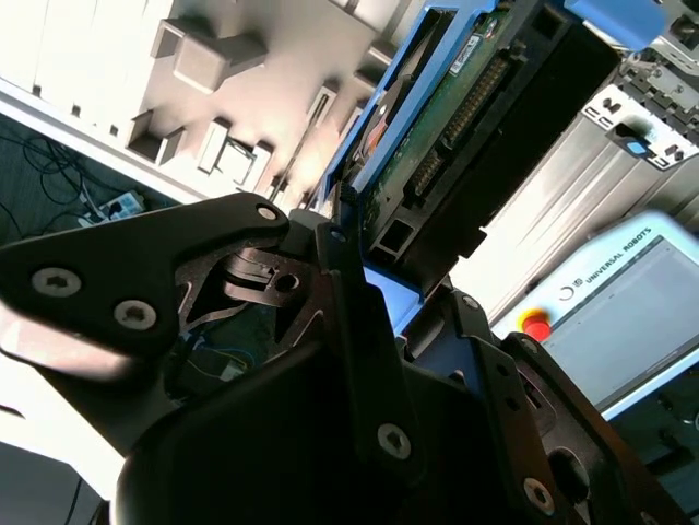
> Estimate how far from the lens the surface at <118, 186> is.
About 1383 mm
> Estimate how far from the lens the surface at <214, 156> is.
About 439 mm
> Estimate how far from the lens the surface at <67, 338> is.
About 61 mm
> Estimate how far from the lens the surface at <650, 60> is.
About 280 mm
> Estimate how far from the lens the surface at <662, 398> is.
About 1724 mm
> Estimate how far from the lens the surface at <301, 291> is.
About 115 mm
